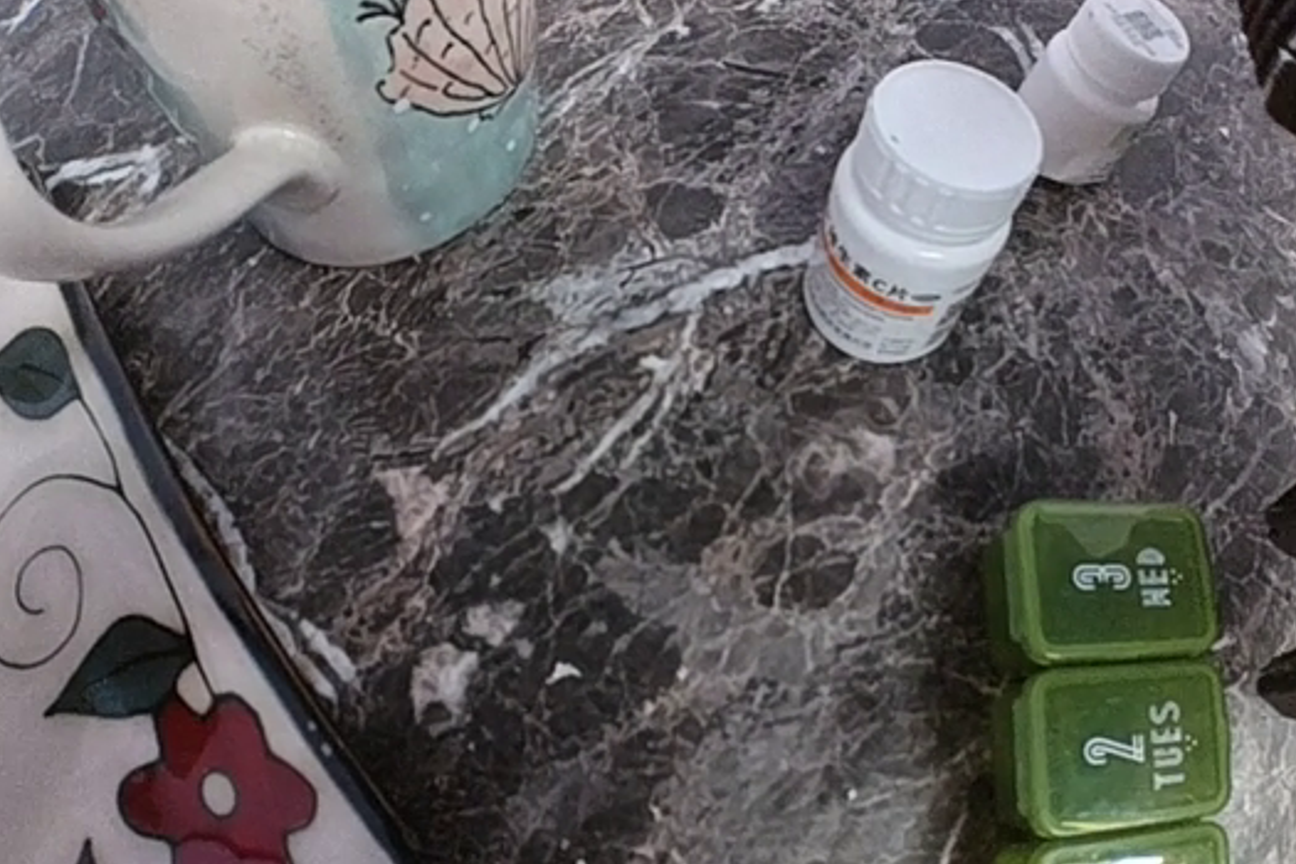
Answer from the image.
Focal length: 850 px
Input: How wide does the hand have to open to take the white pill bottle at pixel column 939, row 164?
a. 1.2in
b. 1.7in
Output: a
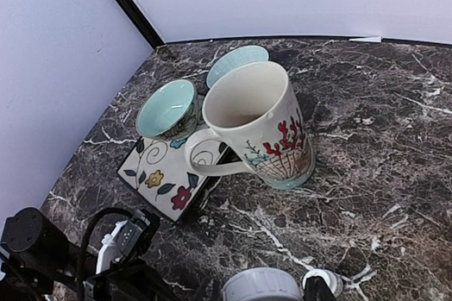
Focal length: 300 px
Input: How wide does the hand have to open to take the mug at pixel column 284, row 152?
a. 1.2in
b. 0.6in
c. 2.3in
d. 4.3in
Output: d
